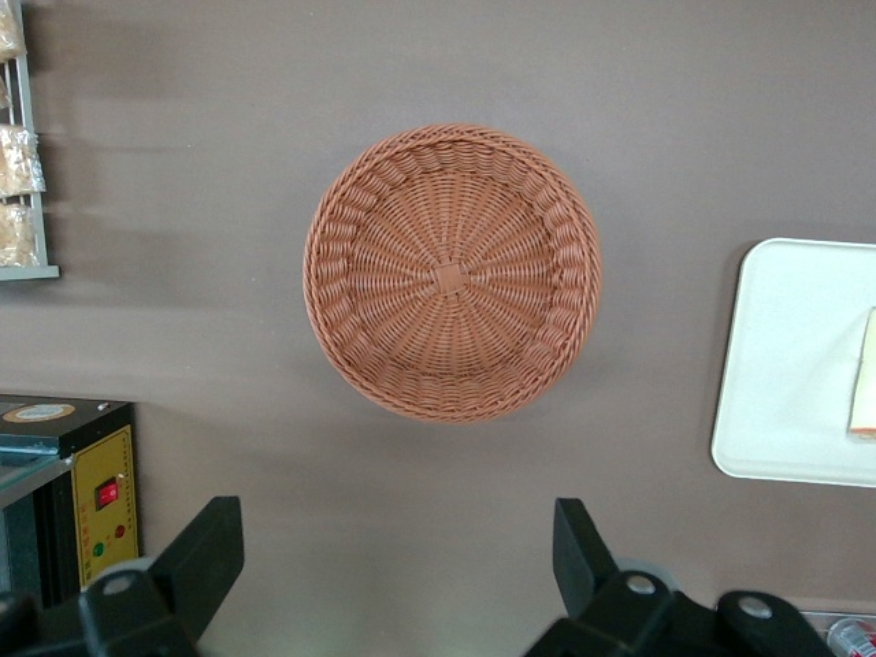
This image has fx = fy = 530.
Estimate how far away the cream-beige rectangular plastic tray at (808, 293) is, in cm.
58.5
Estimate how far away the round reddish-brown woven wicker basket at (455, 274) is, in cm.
51.4
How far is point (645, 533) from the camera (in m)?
0.615
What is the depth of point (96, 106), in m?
0.558
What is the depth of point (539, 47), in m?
0.533
